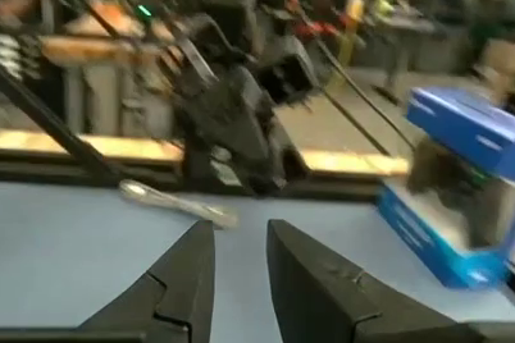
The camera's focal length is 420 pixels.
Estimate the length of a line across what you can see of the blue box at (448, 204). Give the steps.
Real size ≈ 19.4 cm
Opposite edges: (421, 260), (496, 107)
Size in pixels = sqrt((496 - 421)^2 + (260 - 107)^2) = 170 px
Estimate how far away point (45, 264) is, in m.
0.444
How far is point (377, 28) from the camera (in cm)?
389.5
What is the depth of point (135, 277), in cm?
43.8
